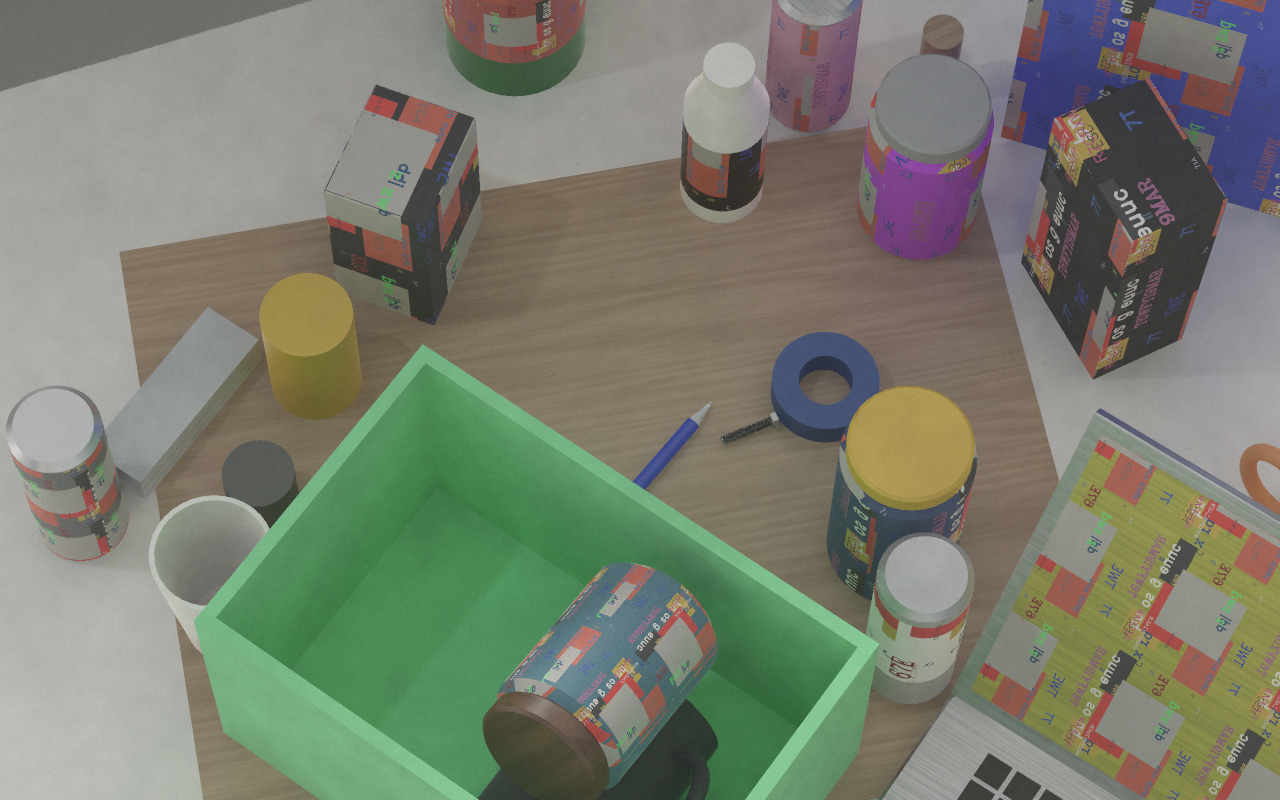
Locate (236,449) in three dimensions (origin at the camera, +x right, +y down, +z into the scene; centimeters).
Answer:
(-23.2, 2.9, 207.3)

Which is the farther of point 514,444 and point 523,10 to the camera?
point 523,10

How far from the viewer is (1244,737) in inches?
77.48

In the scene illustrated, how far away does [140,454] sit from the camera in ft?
6.858

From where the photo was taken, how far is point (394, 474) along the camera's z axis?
2.021m

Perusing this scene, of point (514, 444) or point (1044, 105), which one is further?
point (1044, 105)

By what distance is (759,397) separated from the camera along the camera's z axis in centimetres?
213.9

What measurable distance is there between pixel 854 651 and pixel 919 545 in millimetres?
87

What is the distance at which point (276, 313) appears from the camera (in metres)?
2.063

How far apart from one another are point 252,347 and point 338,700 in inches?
8.72

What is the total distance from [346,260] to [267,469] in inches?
5.50

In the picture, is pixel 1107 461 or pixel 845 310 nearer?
pixel 1107 461

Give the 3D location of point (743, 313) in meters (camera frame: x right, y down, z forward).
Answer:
(0.062, -0.052, 2.162)

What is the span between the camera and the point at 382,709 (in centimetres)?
204.9

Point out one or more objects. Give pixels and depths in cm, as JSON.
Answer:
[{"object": "box", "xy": [404, 203], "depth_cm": 204.8}, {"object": "bolt", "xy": [752, 428], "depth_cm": 212.2}]

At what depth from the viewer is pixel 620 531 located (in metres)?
1.975

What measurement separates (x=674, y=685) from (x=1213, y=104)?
501 millimetres

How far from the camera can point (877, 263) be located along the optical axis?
2.178 meters
